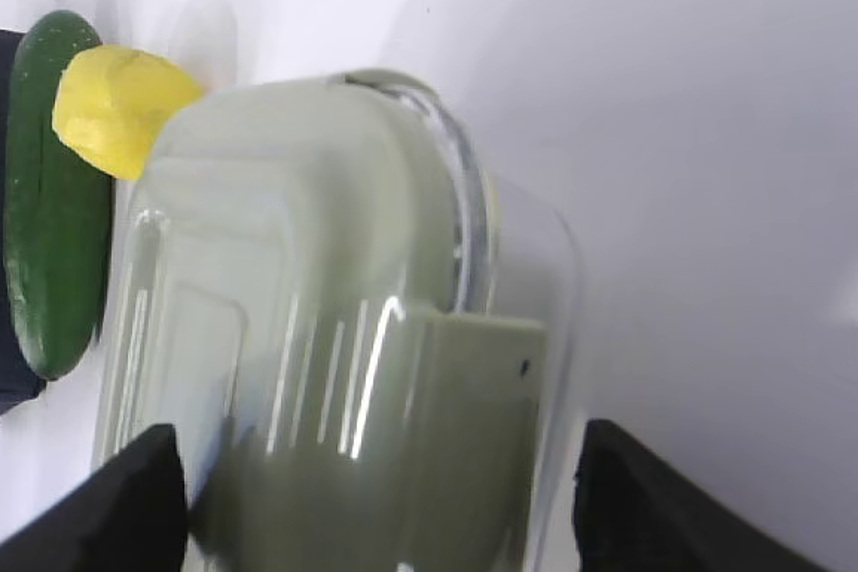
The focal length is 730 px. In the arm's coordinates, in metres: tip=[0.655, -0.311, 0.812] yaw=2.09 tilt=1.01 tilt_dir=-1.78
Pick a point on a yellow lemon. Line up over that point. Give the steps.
Yellow lemon: pixel (119, 92)
Going straight down, the gripper lands at: (378, 472)
Offset right in the picture ~ -0.150 m
Offset up in the picture ~ 0.129 m
Picture right, in the arm's axes = (cos(yaw), sin(yaw)) = (cos(2.09), sin(2.09)) = (-0.496, 0.868)
Picture up, in the arm's axes = (-sin(yaw), cos(yaw)) = (-0.868, -0.496)
Move = offset right * picture right + offset up * picture up = -0.150 * (-0.496, 0.868) + 0.129 * (-0.868, -0.496) = (-0.038, -0.194) m
New position = tip + move = (0.655, -0.311) + (-0.038, -0.194) = (0.617, -0.505) m
Length of the move = sqrt((-0.038)**2 + (-0.194)**2) = 0.198 m
Lined up to begin with (within 0.02 m)? 0.198 >= 0.02, so no
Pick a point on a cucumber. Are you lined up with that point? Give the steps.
Cucumber: pixel (57, 196)
Going straight down, the gripper lands at: (378, 472)
Offset right in the picture ~ -0.246 m
Offset up in the picture ~ 0.120 m
Picture right, in the arm's axes = (cos(yaw), sin(yaw)) = (cos(2.09), sin(2.09)) = (-0.496, 0.868)
Picture up, in the arm's axes = (-sin(yaw), cos(yaw)) = (-0.868, -0.496)
Move = offset right * picture right + offset up * picture up = -0.246 * (-0.496, 0.868) + 0.120 * (-0.868, -0.496) = (0.018, -0.273) m
New position = tip + move = (0.655, -0.311) + (0.018, -0.273) = (0.673, -0.584) m
Length of the move = sqrt(0.018**2 + (-0.273)**2) = 0.274 m
Lined up (within 0.02 m)? 0.274 >= 0.02, so no
